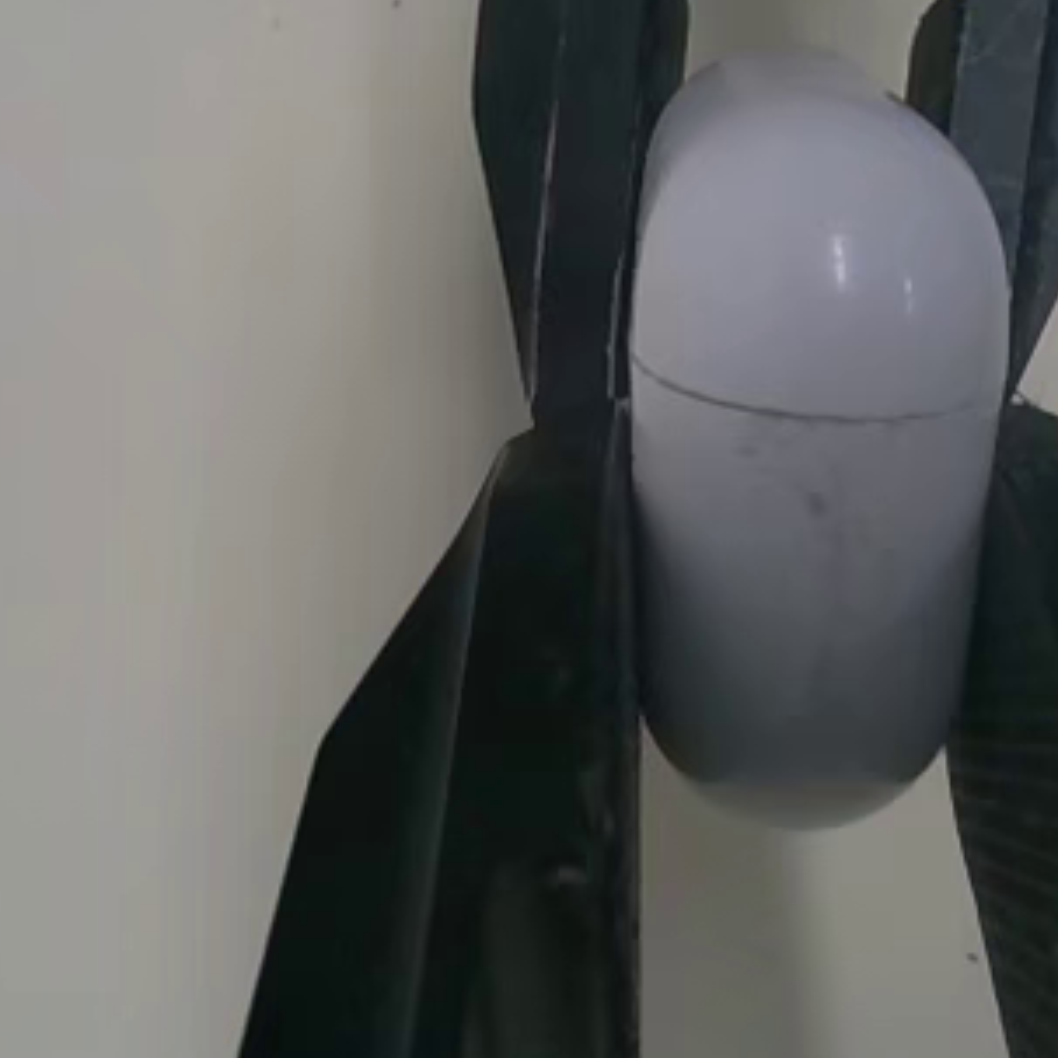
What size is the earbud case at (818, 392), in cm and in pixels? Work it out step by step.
Physical size ≈ 4.6 cm
Endpoints: (818, 54), (818, 825)
Size in the image = 825 − 54 = 771 px
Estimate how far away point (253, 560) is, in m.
0.23
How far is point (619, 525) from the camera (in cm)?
7.6
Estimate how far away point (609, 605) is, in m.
0.07
